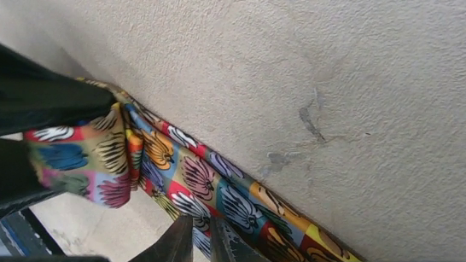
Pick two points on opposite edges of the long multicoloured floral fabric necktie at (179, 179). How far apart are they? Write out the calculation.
True size ≈ 11.9 cm
Opposite edges: (57, 126), (357, 257)
Size in the image = √((357 − 57)² + (257 − 126)²) = 327 px
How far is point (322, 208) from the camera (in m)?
0.116
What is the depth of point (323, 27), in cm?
9.3
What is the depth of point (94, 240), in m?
0.261
